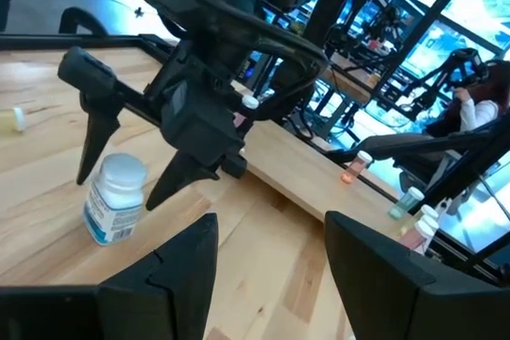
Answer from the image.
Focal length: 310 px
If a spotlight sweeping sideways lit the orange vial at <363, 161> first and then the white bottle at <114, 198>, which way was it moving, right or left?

left

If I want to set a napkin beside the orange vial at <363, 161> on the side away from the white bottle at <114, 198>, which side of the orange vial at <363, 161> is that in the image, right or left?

right

